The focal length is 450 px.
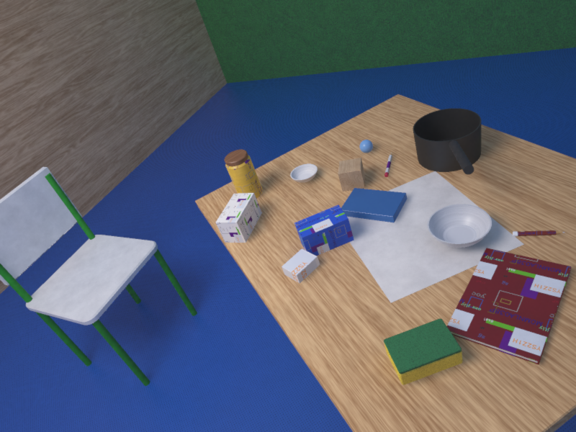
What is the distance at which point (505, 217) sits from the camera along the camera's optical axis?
1.005 m

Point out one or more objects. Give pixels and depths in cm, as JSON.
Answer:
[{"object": "bowl", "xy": [304, 173], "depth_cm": 137.2}, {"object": "box", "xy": [239, 217], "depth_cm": 116.7}, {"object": "block", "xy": [351, 174], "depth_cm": 121.1}]

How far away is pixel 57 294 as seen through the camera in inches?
72.48

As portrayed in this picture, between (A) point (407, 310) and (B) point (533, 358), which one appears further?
(A) point (407, 310)

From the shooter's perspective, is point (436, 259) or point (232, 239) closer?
point (436, 259)

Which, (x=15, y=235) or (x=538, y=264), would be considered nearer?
(x=538, y=264)

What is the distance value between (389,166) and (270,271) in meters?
0.463

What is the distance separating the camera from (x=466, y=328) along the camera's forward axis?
81.0 cm

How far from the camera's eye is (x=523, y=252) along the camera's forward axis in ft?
3.011

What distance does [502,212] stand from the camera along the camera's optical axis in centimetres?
101.9

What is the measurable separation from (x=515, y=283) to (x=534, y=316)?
3.14 inches

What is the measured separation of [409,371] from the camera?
29.52 inches

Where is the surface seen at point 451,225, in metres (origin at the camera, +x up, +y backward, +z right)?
(-0.020, -1.025, 0.370)

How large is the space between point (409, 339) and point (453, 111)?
72.1cm

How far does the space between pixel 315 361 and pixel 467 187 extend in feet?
1.915

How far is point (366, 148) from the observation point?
4.412ft

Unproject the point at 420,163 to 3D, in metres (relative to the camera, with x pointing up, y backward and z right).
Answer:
(0.145, -1.245, 0.363)

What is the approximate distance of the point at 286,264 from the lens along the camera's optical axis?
1.045 meters
